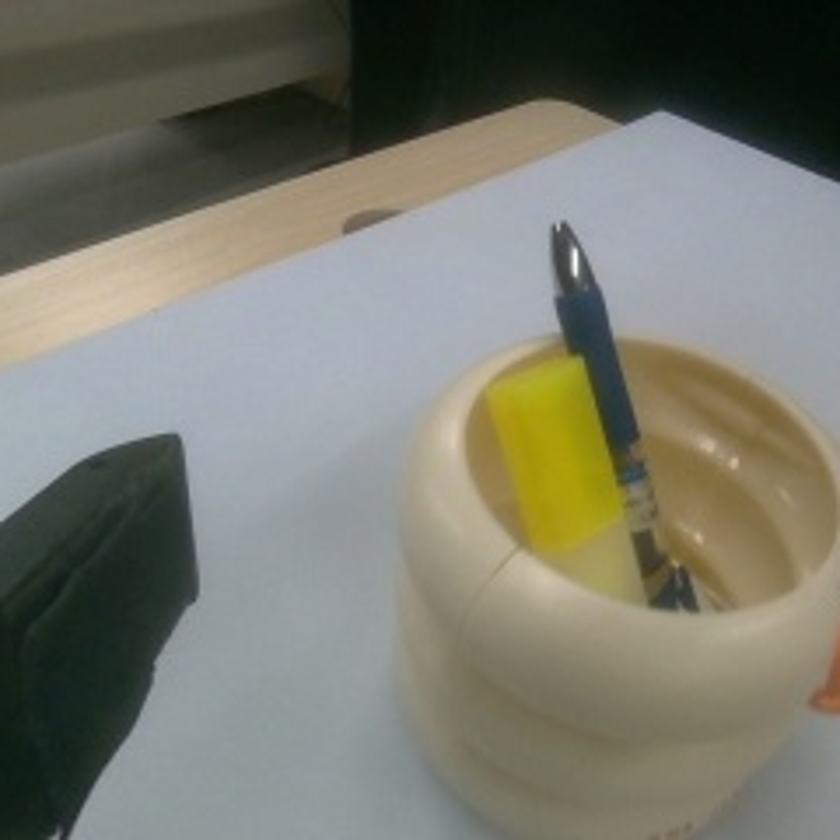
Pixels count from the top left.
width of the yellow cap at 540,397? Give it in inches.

approx. 0.9 in

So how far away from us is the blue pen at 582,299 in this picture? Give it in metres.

approx. 0.175 m

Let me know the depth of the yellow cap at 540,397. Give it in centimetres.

approx. 16.9 cm

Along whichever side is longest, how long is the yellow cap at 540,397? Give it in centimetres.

approx. 4.1 cm

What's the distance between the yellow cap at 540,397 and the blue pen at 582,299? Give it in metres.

approx. 0.026 m

